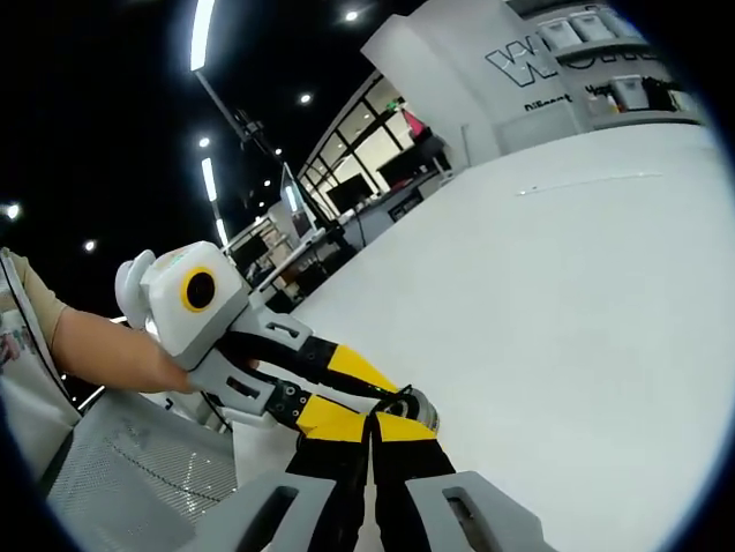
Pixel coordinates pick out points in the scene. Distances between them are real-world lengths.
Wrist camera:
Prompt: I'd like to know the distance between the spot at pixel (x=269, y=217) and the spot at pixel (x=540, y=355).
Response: They're about 541.4 centimetres apart.

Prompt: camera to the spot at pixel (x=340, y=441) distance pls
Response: 7.1 centimetres or so.

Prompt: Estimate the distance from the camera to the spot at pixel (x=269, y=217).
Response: It's roughly 487.5 centimetres from the lens.

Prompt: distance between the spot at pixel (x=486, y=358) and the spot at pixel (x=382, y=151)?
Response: Approximately 391.6 centimetres.

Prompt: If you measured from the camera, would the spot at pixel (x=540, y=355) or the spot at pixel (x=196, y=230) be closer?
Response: The spot at pixel (x=540, y=355) is nearer the lens.

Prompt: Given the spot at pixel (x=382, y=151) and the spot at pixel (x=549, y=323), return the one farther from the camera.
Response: The farther one is the spot at pixel (x=382, y=151).

